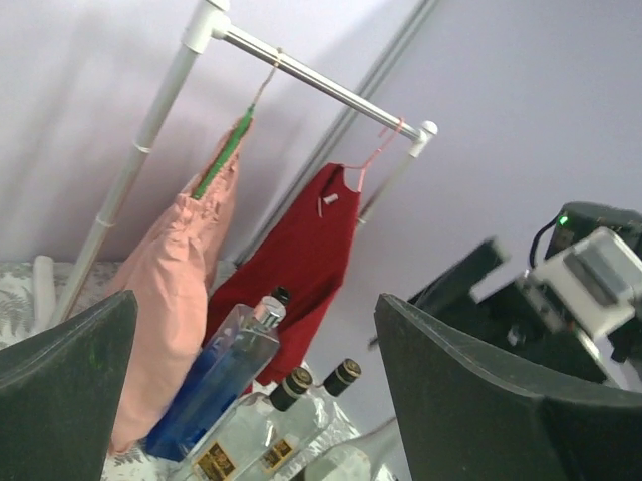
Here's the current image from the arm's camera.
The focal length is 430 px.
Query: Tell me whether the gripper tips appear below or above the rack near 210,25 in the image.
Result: below
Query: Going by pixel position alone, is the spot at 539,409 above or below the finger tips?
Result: below
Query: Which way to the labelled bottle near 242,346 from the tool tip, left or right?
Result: left
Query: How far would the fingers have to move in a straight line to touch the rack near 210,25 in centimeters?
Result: 37.5
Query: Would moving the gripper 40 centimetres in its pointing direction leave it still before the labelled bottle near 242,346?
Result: no
